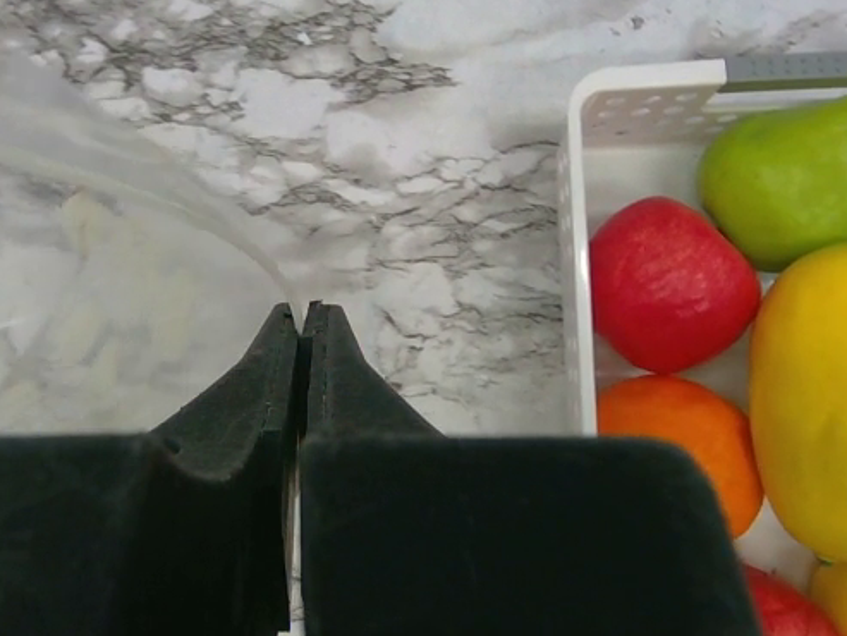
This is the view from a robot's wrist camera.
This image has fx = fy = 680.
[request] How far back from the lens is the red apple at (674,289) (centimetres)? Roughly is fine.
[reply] The camera is 28 centimetres from the red apple at (674,289).
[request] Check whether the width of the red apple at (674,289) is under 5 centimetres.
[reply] No
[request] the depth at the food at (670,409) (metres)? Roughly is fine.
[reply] It's about 0.28 metres away.
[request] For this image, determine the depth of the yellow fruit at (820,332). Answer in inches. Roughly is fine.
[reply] The camera is 10 inches from the yellow fruit at (820,332).
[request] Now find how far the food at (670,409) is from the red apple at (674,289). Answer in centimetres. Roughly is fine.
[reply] ~5 centimetres
